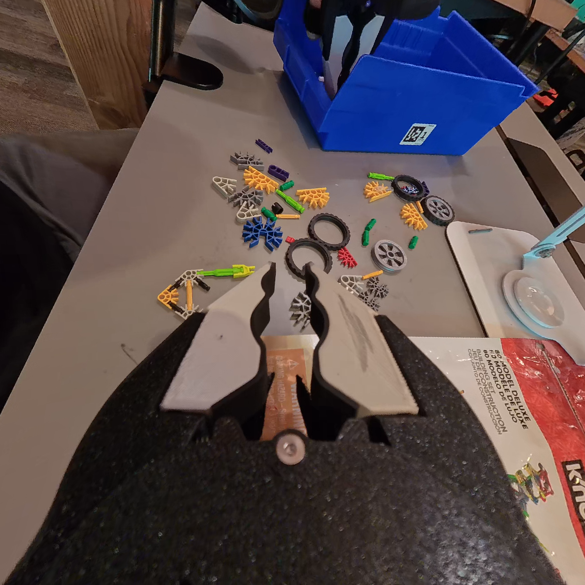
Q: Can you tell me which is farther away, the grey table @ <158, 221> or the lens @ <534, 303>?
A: The lens
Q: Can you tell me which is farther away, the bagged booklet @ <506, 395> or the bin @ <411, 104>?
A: The bin
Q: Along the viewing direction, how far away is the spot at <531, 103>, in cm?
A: 250.4 centimetres
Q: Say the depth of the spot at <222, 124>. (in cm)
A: 29.3 centimetres
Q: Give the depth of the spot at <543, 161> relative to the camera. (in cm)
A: 47.8 centimetres
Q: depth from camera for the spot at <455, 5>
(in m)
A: 0.534 metres
